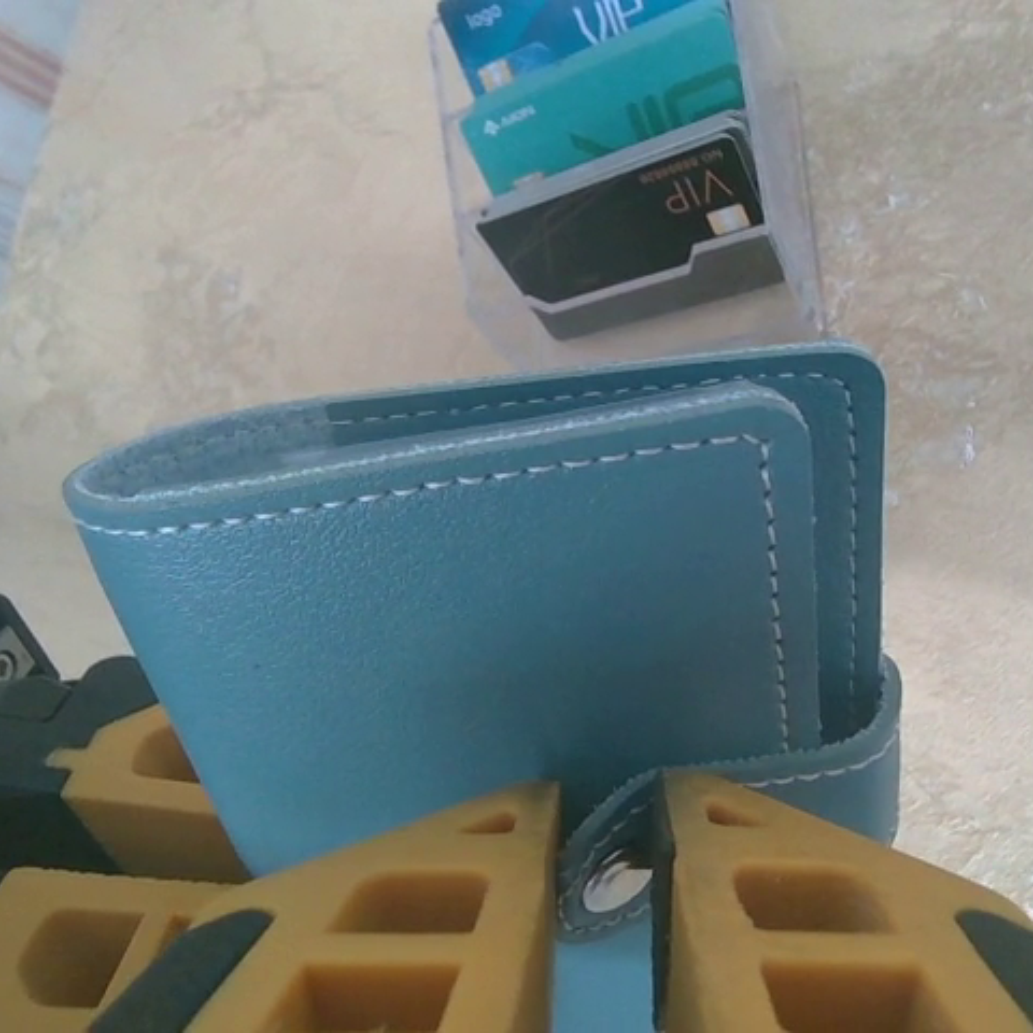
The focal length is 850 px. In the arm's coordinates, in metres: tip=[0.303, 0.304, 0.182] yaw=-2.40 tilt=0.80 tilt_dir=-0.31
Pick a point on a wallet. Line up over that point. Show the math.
Wallet: at (465, 648)
Spot straight below the gripper: (614, 817)
Gap right in the image ~ -0.006 m
Gap up in the image ~ 0.017 m
Image right, in the arm's axes = (cos(yaw), sin(yaw)) = (cos(-2.40), sin(-2.40)) = (-0.737, -0.675)
Image up, in the arm's axes = (-sin(yaw), cos(yaw)) = (0.675, -0.737)
Move = gap right * image right + gap up * image up = -0.006 * (-0.737, -0.675) + 0.017 * (0.675, -0.737) = (0.016, -0.008) m
Target = tip + move = (0.303, 0.304) + (0.016, -0.008) = (0.319, 0.296) m
Distance to move = sqrt(0.016**2 + (-0.008)**2) = 0.018 m
Lined up before moving (within 0.02 m)? 0.018 < 0.02, so yes
